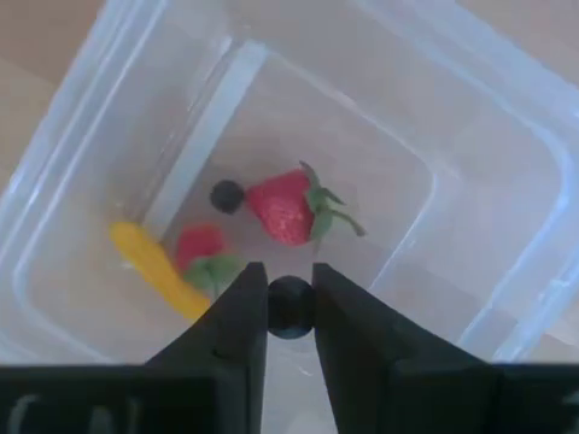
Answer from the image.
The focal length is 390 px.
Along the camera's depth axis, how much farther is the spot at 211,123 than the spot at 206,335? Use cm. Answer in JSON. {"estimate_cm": 12}
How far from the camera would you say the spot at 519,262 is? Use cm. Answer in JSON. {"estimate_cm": 20}
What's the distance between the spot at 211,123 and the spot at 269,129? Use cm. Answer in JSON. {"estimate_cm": 3}
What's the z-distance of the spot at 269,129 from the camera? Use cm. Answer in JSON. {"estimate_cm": 18}
